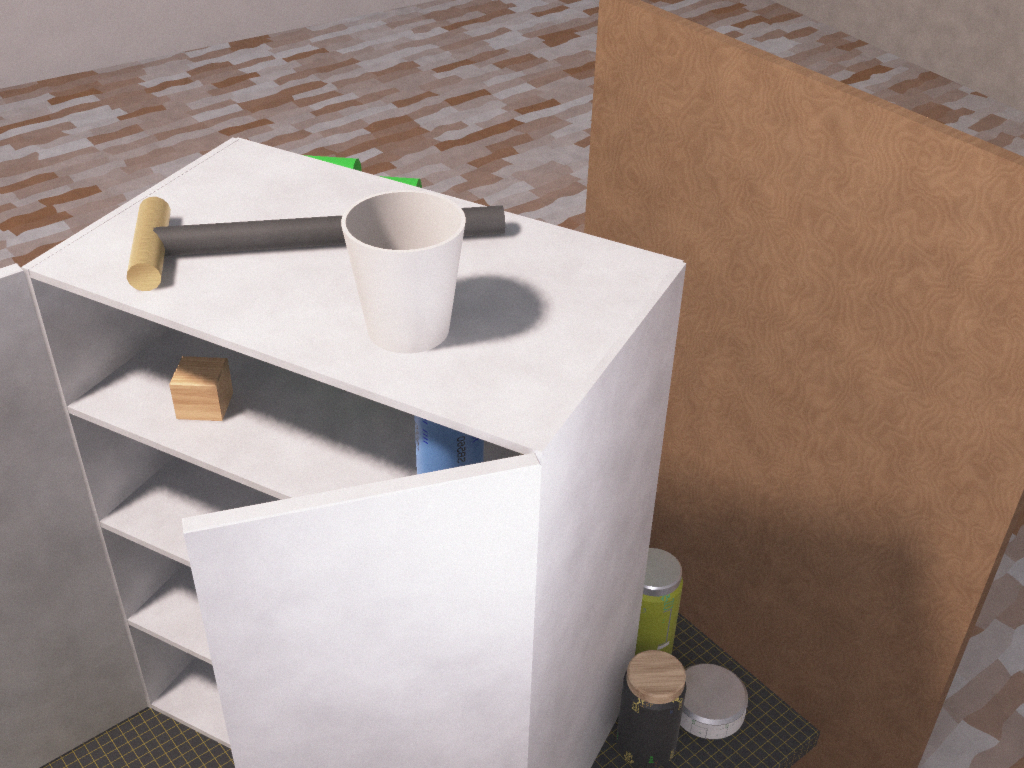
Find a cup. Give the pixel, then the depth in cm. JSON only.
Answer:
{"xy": [405, 278], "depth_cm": 82.2}

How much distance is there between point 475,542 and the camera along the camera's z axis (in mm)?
806

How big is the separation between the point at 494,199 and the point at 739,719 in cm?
253.7

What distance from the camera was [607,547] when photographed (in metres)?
1.04

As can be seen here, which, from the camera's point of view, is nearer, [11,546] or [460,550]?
[460,550]

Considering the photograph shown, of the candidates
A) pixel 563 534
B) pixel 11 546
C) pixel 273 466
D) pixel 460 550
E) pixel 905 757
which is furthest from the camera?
pixel 905 757

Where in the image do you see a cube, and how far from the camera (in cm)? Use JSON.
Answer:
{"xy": [201, 388], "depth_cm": 101.1}

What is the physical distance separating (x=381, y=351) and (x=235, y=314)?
0.13 m

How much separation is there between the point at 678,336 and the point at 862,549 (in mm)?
398

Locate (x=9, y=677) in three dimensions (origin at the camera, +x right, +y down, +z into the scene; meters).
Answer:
(-0.508, 0.297, 1.165)

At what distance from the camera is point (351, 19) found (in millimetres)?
4811

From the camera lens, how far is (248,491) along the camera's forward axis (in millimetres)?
1175

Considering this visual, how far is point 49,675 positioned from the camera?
3.933ft

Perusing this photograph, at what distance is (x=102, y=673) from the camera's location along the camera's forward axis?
1247 millimetres

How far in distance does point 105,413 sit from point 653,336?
1.628 feet

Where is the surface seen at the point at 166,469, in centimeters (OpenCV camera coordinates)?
(-35.9, 8.9, 119.9)

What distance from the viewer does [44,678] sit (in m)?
1.20

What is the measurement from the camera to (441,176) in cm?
373.7

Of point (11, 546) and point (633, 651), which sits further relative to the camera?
point (633, 651)
